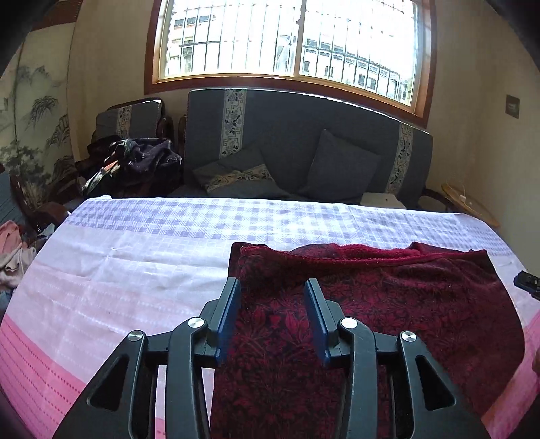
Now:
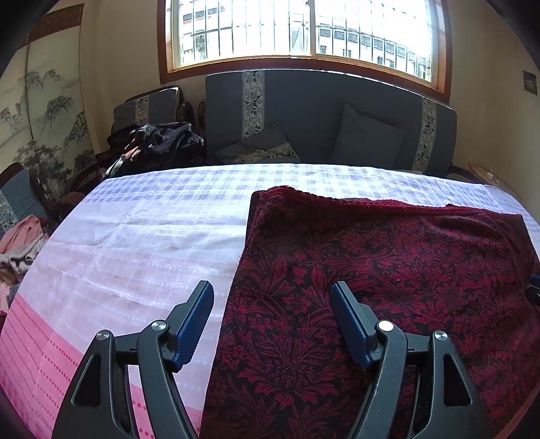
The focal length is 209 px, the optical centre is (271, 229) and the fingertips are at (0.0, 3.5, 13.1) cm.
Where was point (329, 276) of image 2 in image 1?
[300, 320]
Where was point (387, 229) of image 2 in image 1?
[350, 282]
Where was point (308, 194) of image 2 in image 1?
[283, 253]
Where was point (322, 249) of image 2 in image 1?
[293, 299]
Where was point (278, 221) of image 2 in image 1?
[257, 278]
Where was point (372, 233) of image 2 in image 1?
[336, 286]
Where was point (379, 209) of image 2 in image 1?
[343, 265]
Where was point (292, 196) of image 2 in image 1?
[269, 256]
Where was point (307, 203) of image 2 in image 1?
[282, 262]
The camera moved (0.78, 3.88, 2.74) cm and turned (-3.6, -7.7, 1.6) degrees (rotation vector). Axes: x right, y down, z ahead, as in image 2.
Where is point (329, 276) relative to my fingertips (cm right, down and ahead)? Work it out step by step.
Same point in image 1: (300, 320)
Lens distortion: too large to triangulate
Estimated depth ~ 12.9 cm
Right of the camera ~ 3.7 cm
Down from the camera ~ 3.0 cm
Offset = (right, down, depth) - fingertips = (3.7, 3.0, 12.9) - (0.0, 3.5, 13.1) = (3.7, -0.5, -0.2) cm
If I closed now, would that point be between the fingertips? maybe
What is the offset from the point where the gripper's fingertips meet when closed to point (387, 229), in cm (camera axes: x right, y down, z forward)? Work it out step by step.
Same point in image 1: (350, 282)
Lens distortion: too large to triangulate
Estimated depth ~ 15.2 cm
Right of the camera ~ 9.5 cm
Down from the camera ~ 0.0 cm
Offset = (right, down, depth) - fingertips = (9.5, 0.0, 15.2) - (0.0, 3.5, 13.1) = (9.5, -3.5, 2.1) cm
If I closed now, would that point be between the fingertips? no
